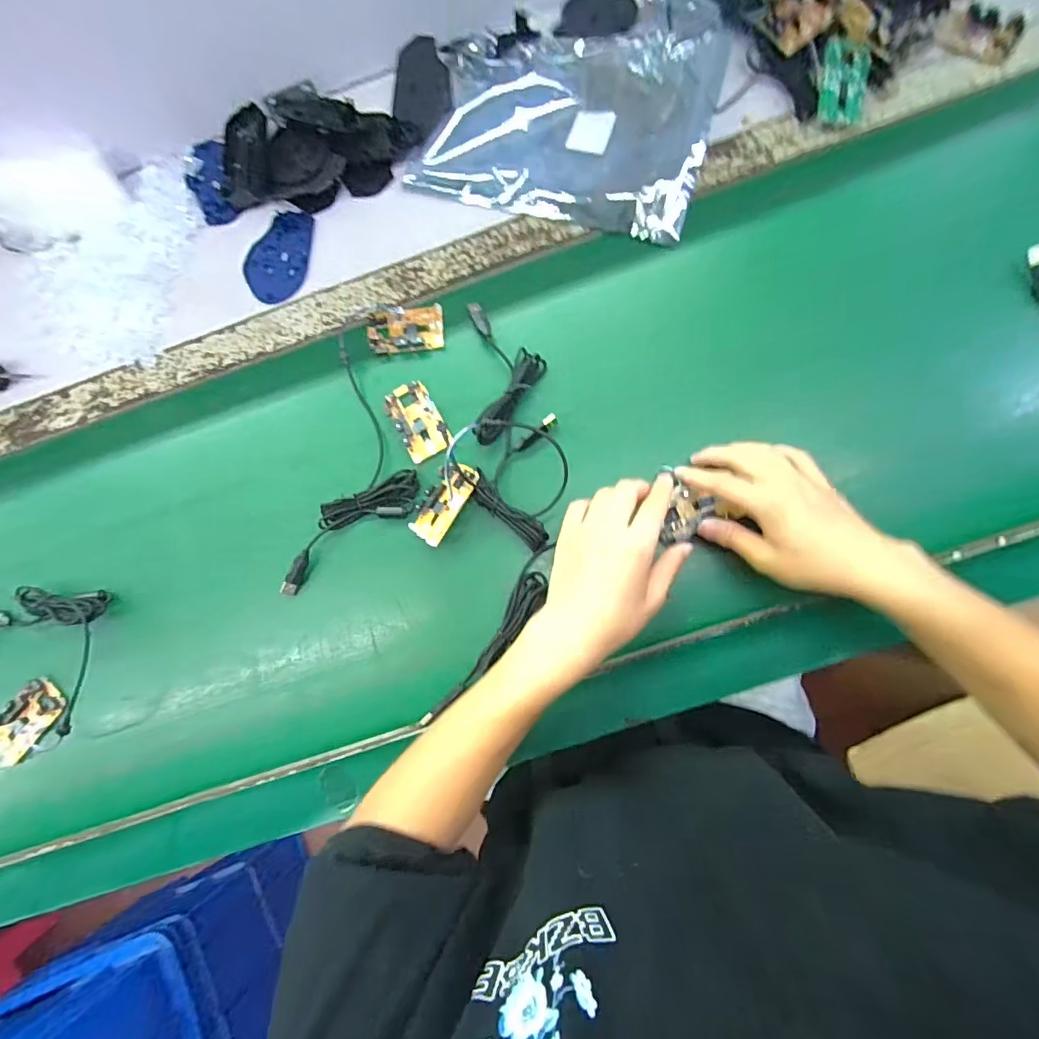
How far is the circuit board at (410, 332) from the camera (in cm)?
50.0
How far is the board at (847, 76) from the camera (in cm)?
48.5
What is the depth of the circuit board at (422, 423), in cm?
48.1
